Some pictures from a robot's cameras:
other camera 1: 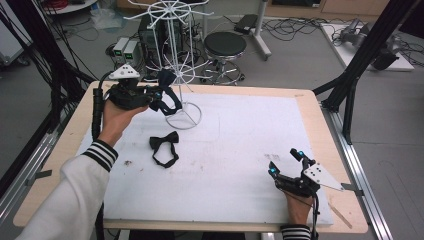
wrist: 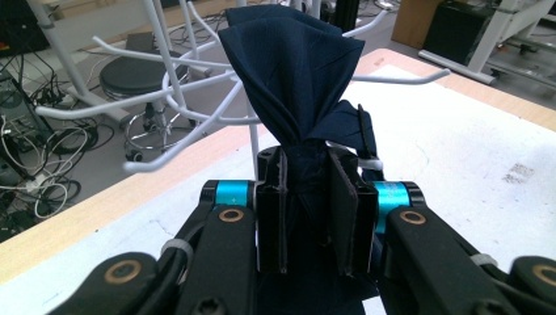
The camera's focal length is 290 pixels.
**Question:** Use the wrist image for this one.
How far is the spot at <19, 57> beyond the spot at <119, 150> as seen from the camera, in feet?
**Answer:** The spot at <19, 57> is farther by 2.1 ft.

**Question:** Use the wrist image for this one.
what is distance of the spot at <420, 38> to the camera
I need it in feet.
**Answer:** Estimated at 6.7 ft.

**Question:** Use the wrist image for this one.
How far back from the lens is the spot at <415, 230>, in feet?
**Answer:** That's 0.2 ft.

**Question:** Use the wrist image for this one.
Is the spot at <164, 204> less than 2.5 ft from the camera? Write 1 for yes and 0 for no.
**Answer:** 1

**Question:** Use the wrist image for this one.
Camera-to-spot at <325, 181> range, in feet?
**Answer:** 0.3 ft or so.

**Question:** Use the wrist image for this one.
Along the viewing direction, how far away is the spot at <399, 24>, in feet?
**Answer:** I'd estimate 6.9 ft.

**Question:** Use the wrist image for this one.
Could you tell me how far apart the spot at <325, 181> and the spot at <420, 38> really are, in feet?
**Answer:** Roughly 7.7 ft in a straight line.

